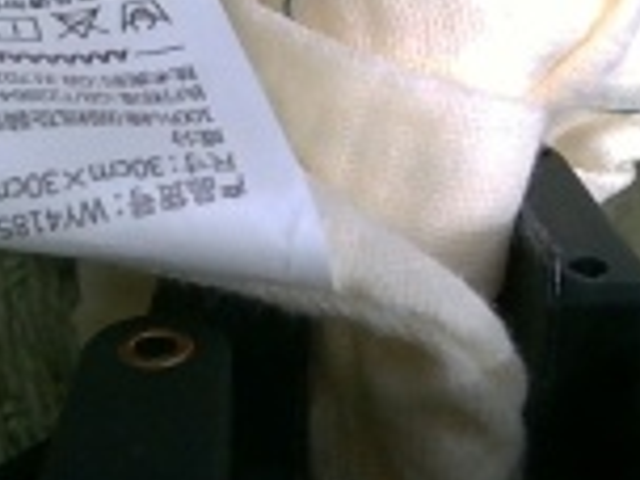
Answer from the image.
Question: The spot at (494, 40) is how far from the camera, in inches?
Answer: 3.1 inches

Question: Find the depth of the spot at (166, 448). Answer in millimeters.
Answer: 63 millimeters

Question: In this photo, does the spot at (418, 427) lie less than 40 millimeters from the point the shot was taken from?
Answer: no

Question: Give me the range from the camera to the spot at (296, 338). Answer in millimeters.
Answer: 80 millimeters

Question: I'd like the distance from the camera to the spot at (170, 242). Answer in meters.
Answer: 0.072 meters

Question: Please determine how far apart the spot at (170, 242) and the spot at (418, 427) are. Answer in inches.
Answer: 1.1 inches

